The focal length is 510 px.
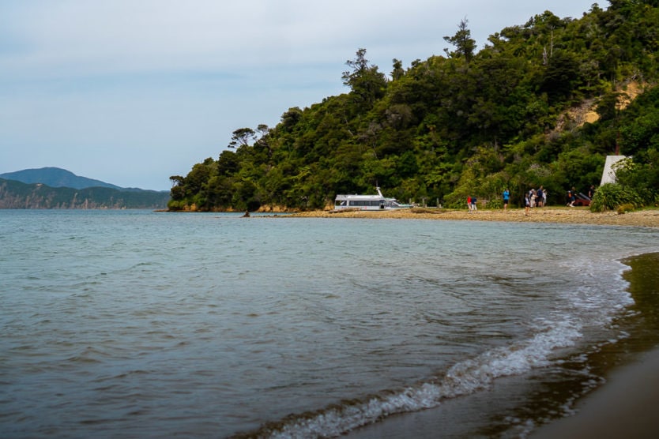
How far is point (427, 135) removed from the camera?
75250 mm

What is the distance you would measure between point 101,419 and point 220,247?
1606 cm

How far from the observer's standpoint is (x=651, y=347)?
5.04m

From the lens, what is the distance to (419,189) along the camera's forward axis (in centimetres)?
6775

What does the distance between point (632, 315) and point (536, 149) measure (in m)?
56.3

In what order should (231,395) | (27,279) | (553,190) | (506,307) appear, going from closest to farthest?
1. (231,395)
2. (506,307)
3. (27,279)
4. (553,190)

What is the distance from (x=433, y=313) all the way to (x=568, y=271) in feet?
18.6

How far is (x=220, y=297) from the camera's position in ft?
28.4

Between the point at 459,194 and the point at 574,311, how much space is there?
49.0 m

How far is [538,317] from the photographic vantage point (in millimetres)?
6660

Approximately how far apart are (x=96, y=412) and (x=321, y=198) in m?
76.3

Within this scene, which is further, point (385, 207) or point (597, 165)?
point (385, 207)

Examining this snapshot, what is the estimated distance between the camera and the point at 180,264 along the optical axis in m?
13.8

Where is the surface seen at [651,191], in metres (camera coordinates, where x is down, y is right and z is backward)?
(-1.77, 20.31, -31.92)

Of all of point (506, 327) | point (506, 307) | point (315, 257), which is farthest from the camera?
point (315, 257)

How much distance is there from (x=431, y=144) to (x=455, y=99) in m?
7.10

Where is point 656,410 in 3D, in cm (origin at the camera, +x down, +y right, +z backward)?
(133, 227, -352)

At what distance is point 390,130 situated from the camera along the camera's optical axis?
7912 centimetres

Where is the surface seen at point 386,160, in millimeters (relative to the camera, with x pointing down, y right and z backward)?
(-8695, 8462, -74750)

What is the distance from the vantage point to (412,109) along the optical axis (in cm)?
7919

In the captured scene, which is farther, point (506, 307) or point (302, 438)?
point (506, 307)

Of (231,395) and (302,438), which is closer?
(302,438)

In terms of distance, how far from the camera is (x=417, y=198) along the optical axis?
66125 mm
